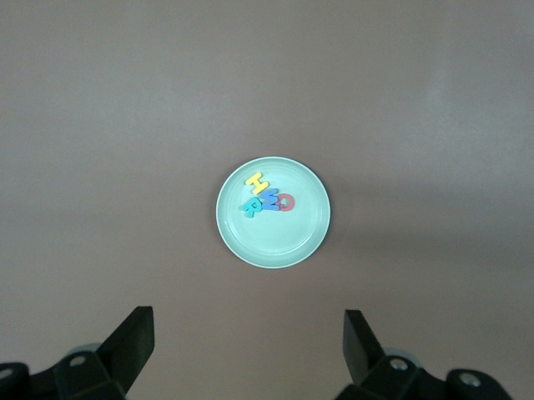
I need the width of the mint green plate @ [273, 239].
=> about 20.0 centimeters
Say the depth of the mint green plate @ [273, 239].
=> about 59.4 centimeters
